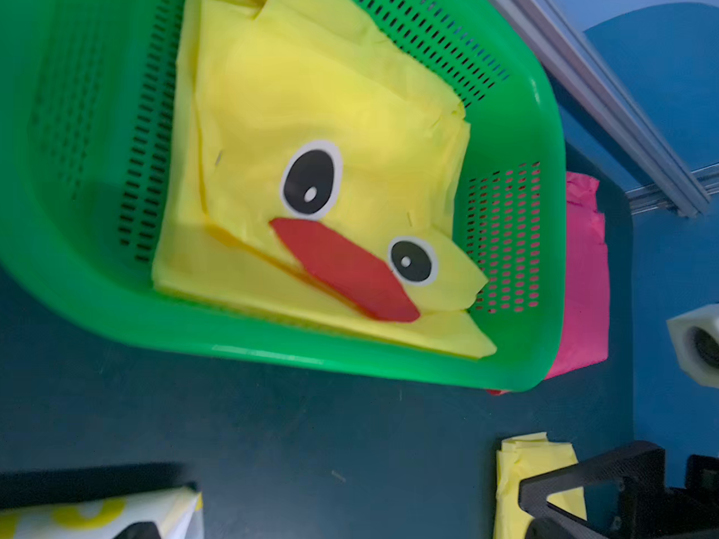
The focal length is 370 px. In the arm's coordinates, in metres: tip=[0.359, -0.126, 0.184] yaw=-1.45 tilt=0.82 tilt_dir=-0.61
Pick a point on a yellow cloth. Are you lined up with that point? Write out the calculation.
Yellow cloth: at (529, 455)
Going straight down, the gripper lands at: (188, 410)
Gap right in the image ≈ 0.367 m
Gap up in the image ≈ -0.083 m
Image right, in the arm's axes = (cos(yaw), sin(yaw)) = (cos(-1.45), sin(-1.45)) = (0.121, -0.993)
Image up, in the arm's axes = (-sin(yaw), cos(yaw)) = (0.993, 0.121)
Move = gap right × image right + gap up × image up = 0.367 × (0.121, -0.993) + (-0.083) × (0.993, 0.121) = (-0.038, -0.374) m
Target = tip + move = (0.359, -0.126) + (-0.038, -0.374) = (0.321, -0.500) m
Distance to move = √((-0.038)² + (-0.374)²) = 0.376 m
Lined up (within 0.02 m)? 0.376 ≥ 0.02, so no
